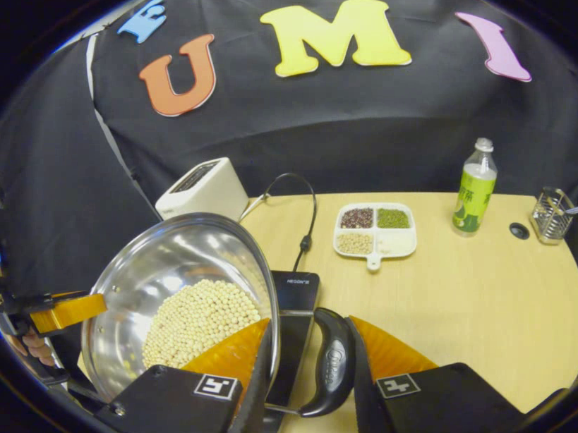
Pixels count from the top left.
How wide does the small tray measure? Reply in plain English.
In reality, the small tray is 16.6 centimetres wide.
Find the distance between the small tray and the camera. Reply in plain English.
The small tray sits 40.3 centimetres from the camera.
